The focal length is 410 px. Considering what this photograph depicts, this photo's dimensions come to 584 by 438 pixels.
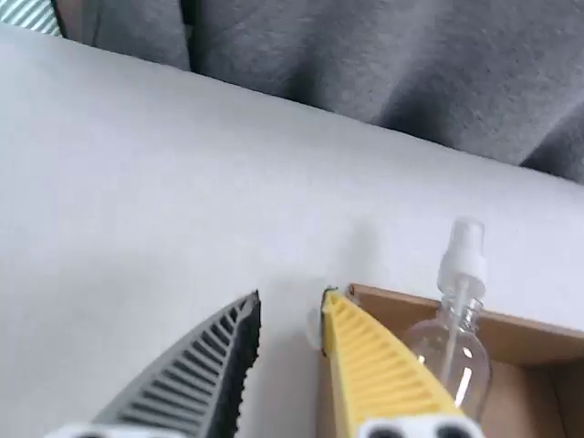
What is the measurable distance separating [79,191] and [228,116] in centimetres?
11.7

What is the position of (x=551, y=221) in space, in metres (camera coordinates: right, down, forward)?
(0.198, 0.000, 0.317)

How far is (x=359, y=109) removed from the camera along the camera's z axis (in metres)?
0.350

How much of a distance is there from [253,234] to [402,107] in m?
0.197

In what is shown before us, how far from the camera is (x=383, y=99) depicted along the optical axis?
357mm

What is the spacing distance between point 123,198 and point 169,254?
0.157 feet

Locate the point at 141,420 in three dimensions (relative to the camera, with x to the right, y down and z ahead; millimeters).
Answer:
(-29, 38, 78)

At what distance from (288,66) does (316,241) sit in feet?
0.532

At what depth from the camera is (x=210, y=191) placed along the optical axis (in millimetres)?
271

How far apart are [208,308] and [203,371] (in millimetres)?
139

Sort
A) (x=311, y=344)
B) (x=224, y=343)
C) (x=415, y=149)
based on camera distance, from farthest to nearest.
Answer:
(x=415, y=149) → (x=311, y=344) → (x=224, y=343)

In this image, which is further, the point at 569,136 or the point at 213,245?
the point at 569,136

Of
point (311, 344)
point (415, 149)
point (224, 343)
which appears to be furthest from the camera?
point (415, 149)

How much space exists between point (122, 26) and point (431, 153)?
0.267 metres

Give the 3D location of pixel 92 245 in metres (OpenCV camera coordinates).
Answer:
(-0.113, 0.014, 0.233)

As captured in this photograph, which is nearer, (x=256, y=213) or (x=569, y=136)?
(x=256, y=213)

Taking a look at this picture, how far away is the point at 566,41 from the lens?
30.0 centimetres

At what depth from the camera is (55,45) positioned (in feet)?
1.036

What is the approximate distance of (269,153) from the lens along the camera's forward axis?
0.981 ft

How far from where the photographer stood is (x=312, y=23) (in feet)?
1.067

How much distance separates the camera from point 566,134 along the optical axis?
1.198ft

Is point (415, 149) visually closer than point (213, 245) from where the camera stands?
No

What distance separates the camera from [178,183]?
0.882 ft
